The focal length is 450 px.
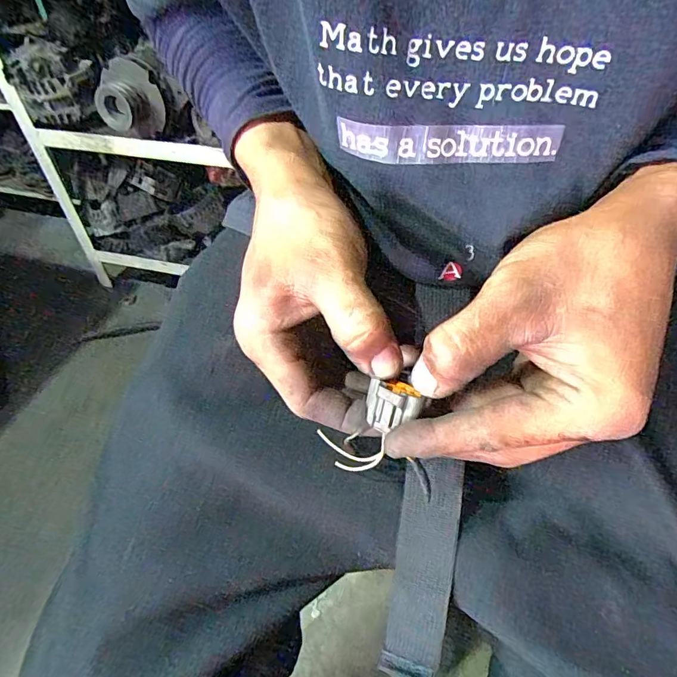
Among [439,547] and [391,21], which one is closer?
[391,21]

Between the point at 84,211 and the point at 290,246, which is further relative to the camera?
the point at 84,211

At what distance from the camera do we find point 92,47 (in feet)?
3.35

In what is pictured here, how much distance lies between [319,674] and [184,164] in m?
1.09

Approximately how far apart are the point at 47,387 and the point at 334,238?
44.45 inches

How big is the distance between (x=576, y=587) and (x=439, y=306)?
17.5cm

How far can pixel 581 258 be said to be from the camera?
0.18 meters

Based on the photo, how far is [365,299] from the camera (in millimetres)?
196

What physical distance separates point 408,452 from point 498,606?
0.14 m

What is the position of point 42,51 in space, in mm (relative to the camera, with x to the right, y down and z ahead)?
(-611, -593, 937)

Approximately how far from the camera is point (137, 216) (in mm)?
1161

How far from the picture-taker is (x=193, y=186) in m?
1.12

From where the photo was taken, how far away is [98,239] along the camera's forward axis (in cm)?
123.6

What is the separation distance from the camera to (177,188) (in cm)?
111.3

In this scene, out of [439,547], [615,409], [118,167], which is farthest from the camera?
[118,167]

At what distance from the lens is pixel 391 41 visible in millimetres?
188

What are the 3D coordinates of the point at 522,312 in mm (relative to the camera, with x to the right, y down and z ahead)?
(71, -10, 176)

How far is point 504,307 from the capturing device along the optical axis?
0.18 m

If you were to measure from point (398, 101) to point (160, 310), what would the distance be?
127.8 cm

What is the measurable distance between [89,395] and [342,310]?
1.07m

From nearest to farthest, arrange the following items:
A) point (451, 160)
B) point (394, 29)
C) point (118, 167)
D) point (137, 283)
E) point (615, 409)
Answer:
point (615, 409) → point (394, 29) → point (451, 160) → point (118, 167) → point (137, 283)

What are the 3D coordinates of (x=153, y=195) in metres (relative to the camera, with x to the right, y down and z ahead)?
(-0.456, -0.352, 1.118)

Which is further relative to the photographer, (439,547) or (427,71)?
(439,547)
